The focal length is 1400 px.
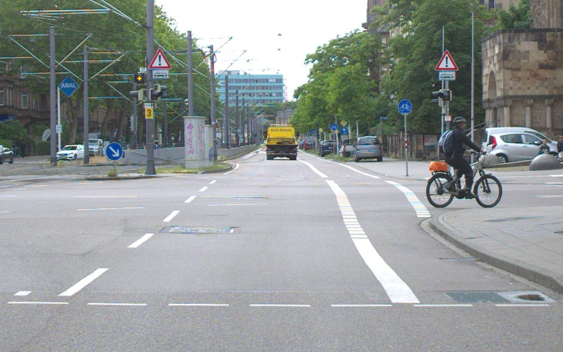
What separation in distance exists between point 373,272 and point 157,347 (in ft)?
20.6

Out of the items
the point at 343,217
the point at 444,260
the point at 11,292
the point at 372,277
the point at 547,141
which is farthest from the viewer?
the point at 547,141

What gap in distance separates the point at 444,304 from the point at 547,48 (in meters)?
60.9

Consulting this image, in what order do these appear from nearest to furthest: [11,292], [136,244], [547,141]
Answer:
[11,292]
[136,244]
[547,141]

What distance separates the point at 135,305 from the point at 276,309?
1.23m

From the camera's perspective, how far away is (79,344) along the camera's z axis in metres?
9.84

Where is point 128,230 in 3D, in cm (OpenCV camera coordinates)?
(-240, 85, 2212)

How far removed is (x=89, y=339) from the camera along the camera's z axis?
33.3ft

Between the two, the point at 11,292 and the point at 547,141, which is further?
the point at 547,141

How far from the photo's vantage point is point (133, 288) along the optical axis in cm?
1378

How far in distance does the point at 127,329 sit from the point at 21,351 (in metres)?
1.33

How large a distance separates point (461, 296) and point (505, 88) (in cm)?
6475

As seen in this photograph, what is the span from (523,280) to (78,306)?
5.28m

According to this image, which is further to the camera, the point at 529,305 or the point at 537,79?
the point at 537,79

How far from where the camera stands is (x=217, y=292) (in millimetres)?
13389

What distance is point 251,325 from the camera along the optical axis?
437 inches

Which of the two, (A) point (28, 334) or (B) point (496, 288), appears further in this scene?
(B) point (496, 288)

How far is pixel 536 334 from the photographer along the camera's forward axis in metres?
10.6

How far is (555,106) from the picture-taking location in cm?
7210

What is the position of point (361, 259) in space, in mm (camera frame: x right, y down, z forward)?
(1010, 1047, 17829)

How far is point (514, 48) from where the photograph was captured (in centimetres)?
7173

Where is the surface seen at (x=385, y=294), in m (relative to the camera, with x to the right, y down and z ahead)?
(0.98, 1.11, 13.27)

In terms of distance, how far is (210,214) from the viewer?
2651 cm
